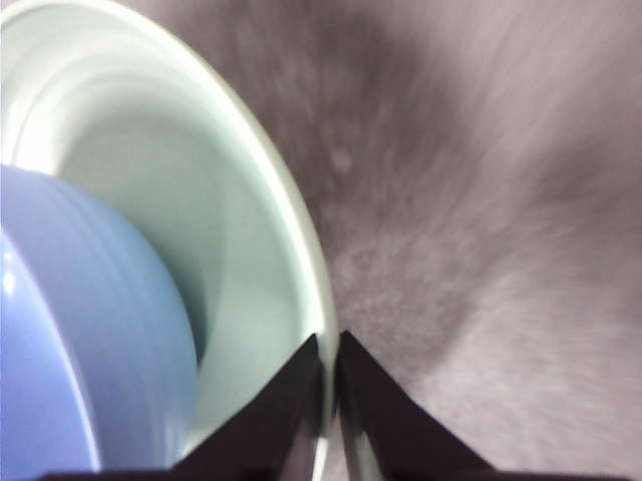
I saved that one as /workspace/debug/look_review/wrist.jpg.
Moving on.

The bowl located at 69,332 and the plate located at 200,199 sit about 0.065 m from each other.
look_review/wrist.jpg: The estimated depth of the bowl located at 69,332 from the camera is 0.100 m.
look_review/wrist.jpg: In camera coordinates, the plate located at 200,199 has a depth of 0.153 m.
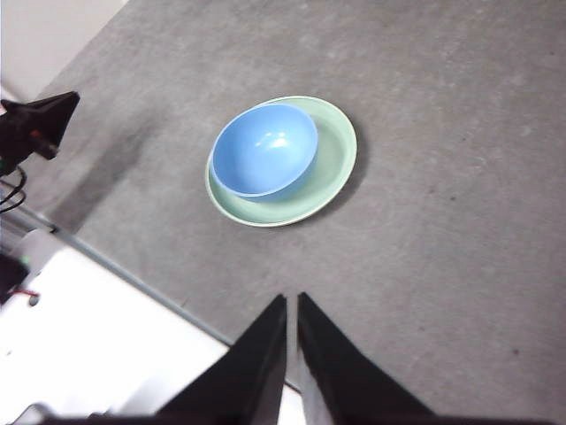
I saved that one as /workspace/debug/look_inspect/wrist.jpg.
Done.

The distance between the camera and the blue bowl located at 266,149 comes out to 0.529 m.
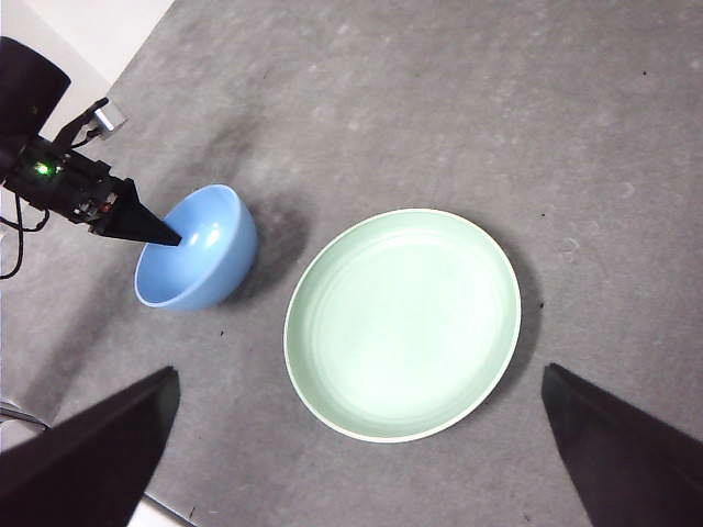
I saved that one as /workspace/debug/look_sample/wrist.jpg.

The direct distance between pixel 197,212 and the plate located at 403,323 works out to 0.255 m.
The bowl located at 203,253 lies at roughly 0.526 m from the camera.
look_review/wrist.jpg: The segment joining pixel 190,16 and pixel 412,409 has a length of 0.187 m.
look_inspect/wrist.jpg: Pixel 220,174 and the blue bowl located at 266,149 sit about 0.079 m from each other.
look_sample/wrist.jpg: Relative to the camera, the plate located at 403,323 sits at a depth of 0.409 m.
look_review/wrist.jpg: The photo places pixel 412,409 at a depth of 0.082 m.
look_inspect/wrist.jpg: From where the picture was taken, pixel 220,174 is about 0.485 m away.
